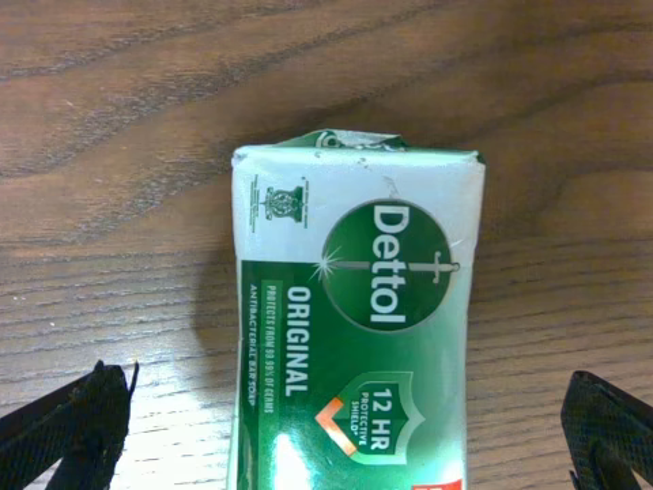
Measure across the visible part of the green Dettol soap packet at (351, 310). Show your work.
Physical span ≈ 4.8 cm
Opposite edges: (240, 309), (466, 313)
Span in the image = √((466 - 240)² + (313 - 309)²) = 226 px
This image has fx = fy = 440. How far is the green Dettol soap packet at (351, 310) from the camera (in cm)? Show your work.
Distance = focal length · physical span / span in the image = 440 · 4.8 / 226 = 9.3 cm
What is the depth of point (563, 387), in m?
0.125
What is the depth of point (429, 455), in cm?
9.5
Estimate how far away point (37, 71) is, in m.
0.116
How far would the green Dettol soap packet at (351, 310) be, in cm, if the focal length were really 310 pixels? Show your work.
Distance = focal length · physical span / span in the image = 310 · 4.8 / 226 = 6.6 cm
